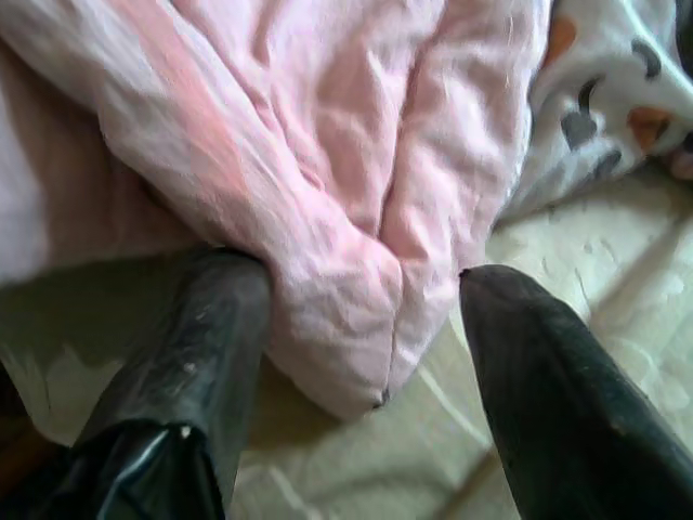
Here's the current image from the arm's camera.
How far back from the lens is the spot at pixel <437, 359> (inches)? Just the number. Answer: 6.1
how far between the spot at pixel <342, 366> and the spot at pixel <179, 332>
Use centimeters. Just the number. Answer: 6.0
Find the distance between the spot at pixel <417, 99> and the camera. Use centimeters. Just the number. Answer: 13.5
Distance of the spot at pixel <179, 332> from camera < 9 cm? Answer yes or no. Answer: Yes.
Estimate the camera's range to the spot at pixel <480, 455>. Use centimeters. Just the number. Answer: 15.0
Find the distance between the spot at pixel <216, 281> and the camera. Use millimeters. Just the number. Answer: 83
